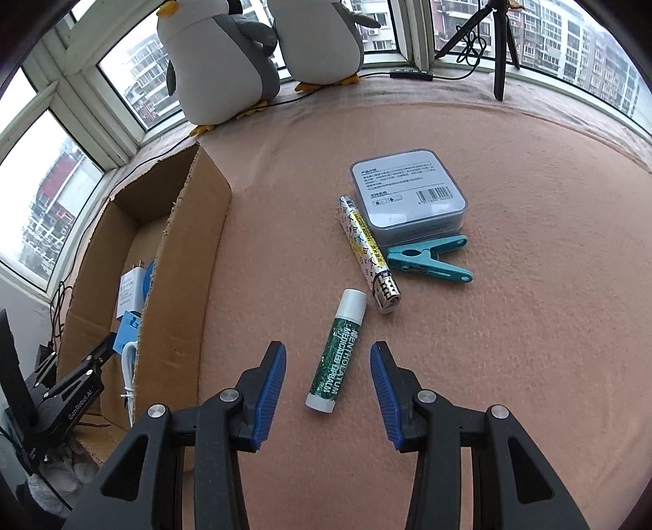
can see the pink mat - yes
viewer distance to point (278, 425) - 132 mm
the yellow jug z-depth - yellow jug not visible
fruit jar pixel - not found
range to the grey square case - 151 mm
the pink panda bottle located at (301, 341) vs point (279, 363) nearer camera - not in frame
